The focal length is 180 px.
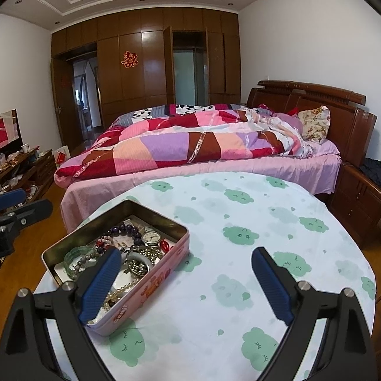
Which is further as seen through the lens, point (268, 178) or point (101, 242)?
point (268, 178)

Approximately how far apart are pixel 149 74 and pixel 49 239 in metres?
2.894

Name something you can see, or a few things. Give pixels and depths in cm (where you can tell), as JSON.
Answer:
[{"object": "pink tin box", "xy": [158, 281], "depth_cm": 21.6}, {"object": "cloud-print cloth", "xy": [248, 211], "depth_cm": 35.4}, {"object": "wooden nightstand", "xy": [366, 200]}, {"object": "small watch", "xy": [151, 236], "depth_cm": 28.5}, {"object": "patchwork quilt", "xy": [190, 144], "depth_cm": 90.9}]

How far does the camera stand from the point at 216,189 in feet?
1.399

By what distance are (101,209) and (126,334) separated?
279 mm

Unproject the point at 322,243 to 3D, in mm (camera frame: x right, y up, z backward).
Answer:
(249, -94, -259)

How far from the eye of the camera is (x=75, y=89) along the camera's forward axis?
299.2 centimetres

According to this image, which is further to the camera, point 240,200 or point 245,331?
point 240,200

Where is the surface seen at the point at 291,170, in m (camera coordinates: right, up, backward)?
(0.611, 0.126, -0.962)

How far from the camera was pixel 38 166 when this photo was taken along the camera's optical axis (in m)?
1.483

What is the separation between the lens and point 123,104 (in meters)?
2.754

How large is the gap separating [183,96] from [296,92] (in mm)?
2583

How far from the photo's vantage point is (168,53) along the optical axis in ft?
7.600

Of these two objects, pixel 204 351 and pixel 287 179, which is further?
pixel 287 179

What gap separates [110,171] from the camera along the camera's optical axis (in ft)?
2.676

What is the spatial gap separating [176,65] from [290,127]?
10.465 ft

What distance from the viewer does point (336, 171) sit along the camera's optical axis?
1033 mm

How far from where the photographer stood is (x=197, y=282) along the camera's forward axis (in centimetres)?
22.8
